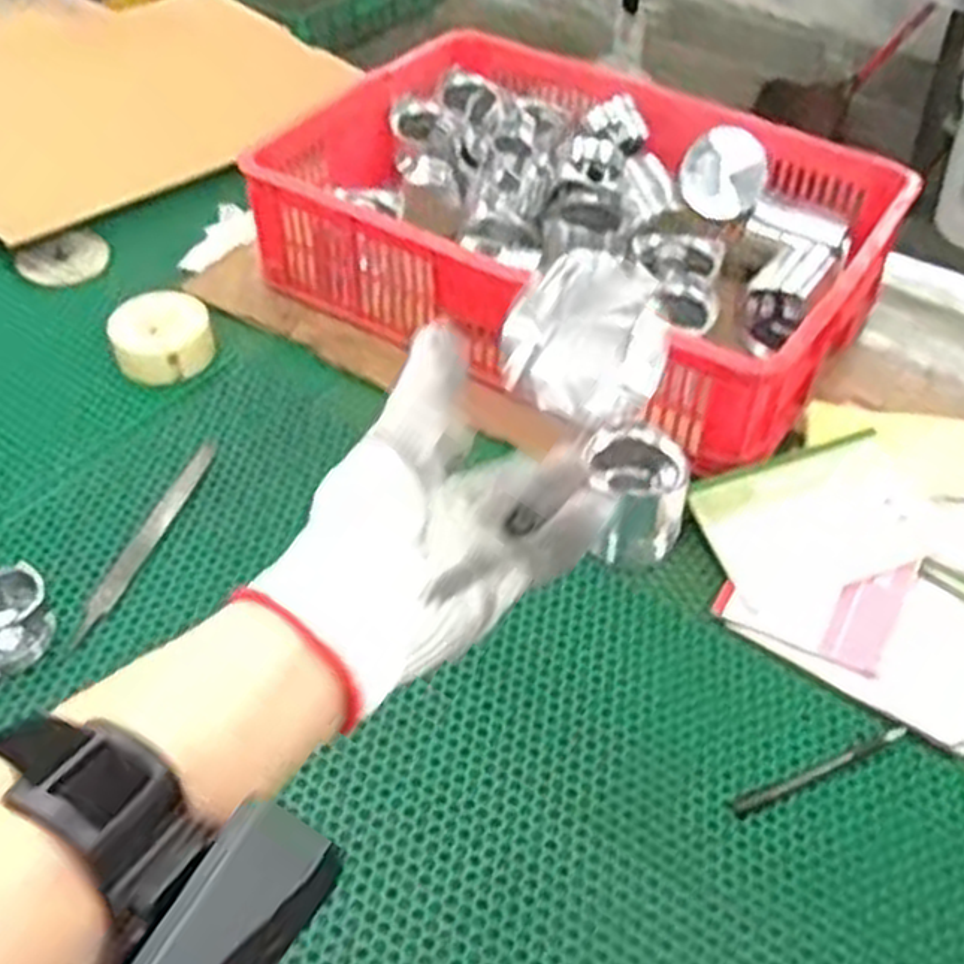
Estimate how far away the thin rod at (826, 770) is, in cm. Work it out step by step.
Endpoints: (731, 812), (906, 733)
Physical span ≈ 14.4 cm
Span in the image = √((906 − 731)² + (812 − 733)²) = 192 px
Focal length ≈ 1090 px
Distance = focal length × physical span ÷ span in the image = 1090 × 14.4 ÷ 192 = 81.8 cm
